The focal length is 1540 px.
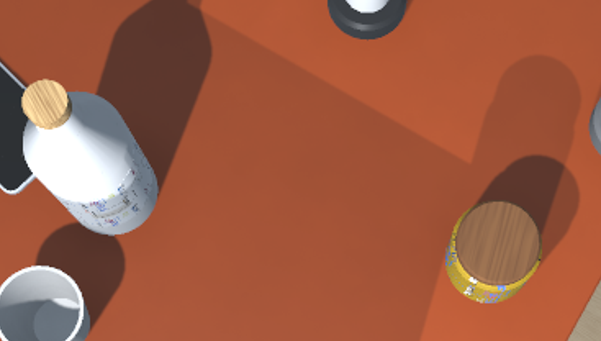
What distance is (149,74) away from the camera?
1.357 metres

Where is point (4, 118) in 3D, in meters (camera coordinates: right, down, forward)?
(-0.252, -0.044, 1.344)

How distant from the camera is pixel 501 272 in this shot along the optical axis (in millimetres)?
1208

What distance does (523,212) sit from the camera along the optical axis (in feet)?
3.995

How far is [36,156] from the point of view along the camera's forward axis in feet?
3.703

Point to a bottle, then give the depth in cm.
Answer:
(87,158), 111.9 cm

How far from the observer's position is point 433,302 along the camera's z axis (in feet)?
4.287

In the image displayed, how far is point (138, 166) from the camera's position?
3.987 feet

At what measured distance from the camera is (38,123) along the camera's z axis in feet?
3.418

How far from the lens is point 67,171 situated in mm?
1125

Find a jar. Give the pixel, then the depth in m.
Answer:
[493,251], 1.212 m
